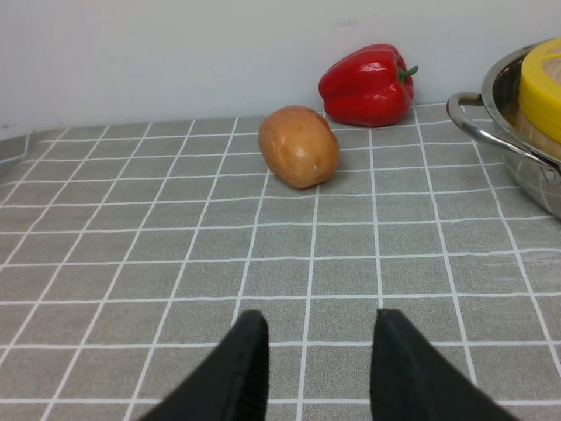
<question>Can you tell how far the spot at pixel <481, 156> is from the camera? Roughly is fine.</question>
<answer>About 46 cm</answer>
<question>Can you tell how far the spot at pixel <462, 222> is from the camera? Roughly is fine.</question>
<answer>About 39 cm</answer>
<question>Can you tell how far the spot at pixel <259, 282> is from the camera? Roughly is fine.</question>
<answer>About 36 cm</answer>
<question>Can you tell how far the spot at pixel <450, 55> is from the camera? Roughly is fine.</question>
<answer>About 53 cm</answer>
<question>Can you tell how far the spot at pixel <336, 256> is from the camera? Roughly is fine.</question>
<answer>About 37 cm</answer>
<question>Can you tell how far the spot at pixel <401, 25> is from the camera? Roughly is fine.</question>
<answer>About 51 cm</answer>
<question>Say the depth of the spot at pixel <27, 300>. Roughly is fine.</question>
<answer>About 37 cm</answer>
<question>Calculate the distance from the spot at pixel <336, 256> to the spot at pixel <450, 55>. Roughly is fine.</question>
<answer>About 28 cm</answer>
